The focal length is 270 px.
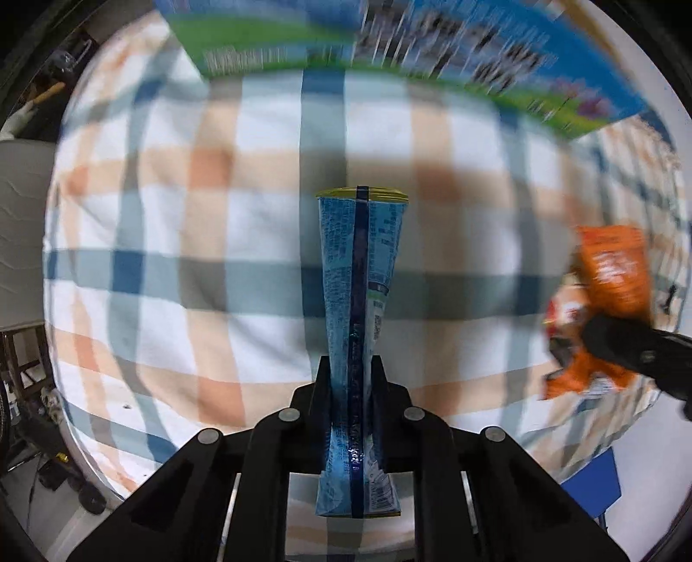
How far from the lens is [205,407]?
0.462 ft

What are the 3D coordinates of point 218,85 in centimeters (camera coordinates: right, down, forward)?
(-8.3, -13.3, 11.6)

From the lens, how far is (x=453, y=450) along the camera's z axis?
6.0cm

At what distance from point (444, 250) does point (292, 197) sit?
93 mm

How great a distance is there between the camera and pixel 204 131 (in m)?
0.13

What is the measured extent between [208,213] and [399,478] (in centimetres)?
21.4

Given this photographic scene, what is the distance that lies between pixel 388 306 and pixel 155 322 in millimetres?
144

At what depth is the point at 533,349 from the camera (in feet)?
0.54

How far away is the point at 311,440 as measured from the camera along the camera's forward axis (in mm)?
72

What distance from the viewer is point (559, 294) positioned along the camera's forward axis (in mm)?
161

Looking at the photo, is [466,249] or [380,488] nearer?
[380,488]

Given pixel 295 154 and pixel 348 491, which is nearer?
pixel 348 491

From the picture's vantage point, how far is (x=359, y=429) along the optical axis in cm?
9.3

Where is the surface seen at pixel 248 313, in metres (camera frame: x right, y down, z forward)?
(-0.055, 0.011, 0.139)

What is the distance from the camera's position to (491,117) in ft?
0.45

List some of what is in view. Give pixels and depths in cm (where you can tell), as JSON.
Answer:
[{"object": "box", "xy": [389, 43]}, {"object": "blue chair seat", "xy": [597, 484]}, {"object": "blue snack packet", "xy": [361, 294], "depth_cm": 10.0}, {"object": "orange packet", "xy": [614, 277]}]

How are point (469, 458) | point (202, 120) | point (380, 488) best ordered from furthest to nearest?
point (202, 120) → point (380, 488) → point (469, 458)

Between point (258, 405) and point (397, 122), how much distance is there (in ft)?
0.63
